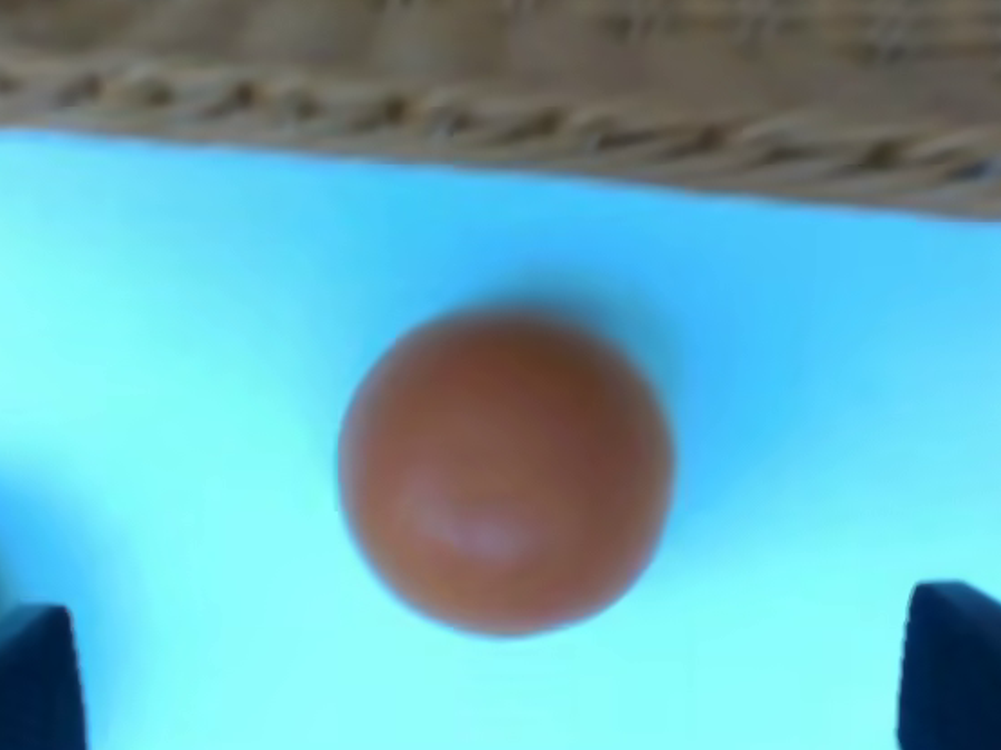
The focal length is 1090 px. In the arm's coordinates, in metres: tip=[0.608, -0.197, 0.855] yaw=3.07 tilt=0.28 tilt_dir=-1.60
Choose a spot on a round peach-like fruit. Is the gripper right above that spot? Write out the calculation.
Round peach-like fruit: at (506, 468)
Where the gripper would land: (483, 502)
Error right in the picture: about 0.004 m
Error up in the picture: about 0.006 m
Picture right, in the arm's axes = (cos(yaw), sin(yaw)) = (cos(3.07), sin(3.07)) = (-0.997, 0.072)
Picture up, in the arm's axes = (-sin(yaw), cos(yaw)) = (-0.072, -0.997)
Move = error right * picture right + error up * picture up = 0.004 * (-0.997, 0.072) + 0.006 * (-0.072, -0.997) = (-0.004, -0.006) m
New position = tip + move = (0.608, -0.197) + (-0.004, -0.006) = (0.604, -0.203) m
Length of the move = sqrt((-0.004)^2 + (-0.006)^2) = 0.007 m
Lined up (within 0.02 m)? 0.007 < 0.02, so yes
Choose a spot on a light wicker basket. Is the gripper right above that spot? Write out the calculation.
Light wicker basket: at (454, 105)
Where the gripper would land: (483, 502)
Error right in the picture: about -0.005 m
Error up in the picture: about 0.067 m
Picture right, in the arm's axes = (cos(yaw), sin(yaw)) = (cos(3.07), sin(3.07)) = (-0.997, 0.072)
Picture up, in the arm's axes = (-sin(yaw), cos(yaw)) = (-0.072, -0.997)
Move = error right * picture right + error up * picture up = -0.005 * (-0.997, 0.072) + 0.067 * (-0.072, -0.997) = (0.000, -0.067) m
New position = tip + move = (0.608, -0.197) + (0.000, -0.067) = (0.608, -0.264) m
Length of the move = sqrt(0.000^2 + (-0.067)^2) = 0.067 m
Lined up (within 0.02 m)? 0.067 >= 0.02, so no
